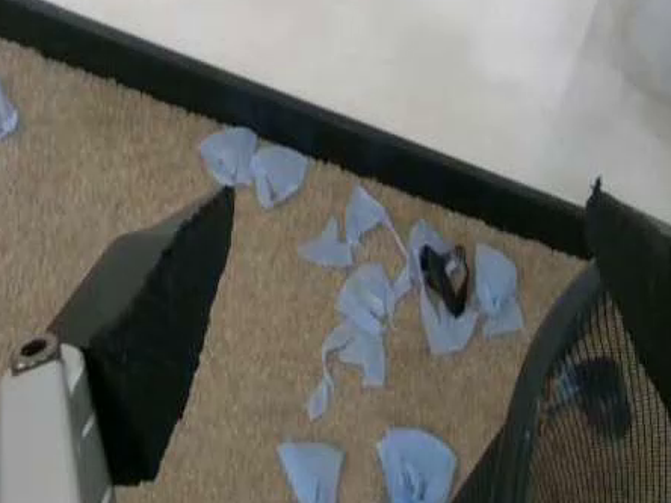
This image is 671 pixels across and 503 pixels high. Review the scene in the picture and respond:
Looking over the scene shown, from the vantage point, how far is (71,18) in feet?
1.606

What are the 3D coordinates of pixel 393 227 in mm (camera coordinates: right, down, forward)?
(60, -19, 492)

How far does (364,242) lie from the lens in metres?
0.480

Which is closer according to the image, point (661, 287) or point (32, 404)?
point (32, 404)

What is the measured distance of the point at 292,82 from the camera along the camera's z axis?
48.0cm

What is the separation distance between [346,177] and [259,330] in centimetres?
15.6

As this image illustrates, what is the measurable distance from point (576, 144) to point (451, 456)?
0.242 meters

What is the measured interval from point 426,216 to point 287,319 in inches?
6.61

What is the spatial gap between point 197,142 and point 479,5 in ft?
0.947

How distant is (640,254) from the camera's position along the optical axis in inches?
3.98

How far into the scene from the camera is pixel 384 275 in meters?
0.469

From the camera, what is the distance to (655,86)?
0.323 meters

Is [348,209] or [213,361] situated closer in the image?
[213,361]

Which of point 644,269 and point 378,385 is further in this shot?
point 378,385

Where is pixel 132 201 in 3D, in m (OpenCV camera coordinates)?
(-0.185, -0.035, 0.460)

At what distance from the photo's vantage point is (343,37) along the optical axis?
1.412 ft

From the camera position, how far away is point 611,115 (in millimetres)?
411
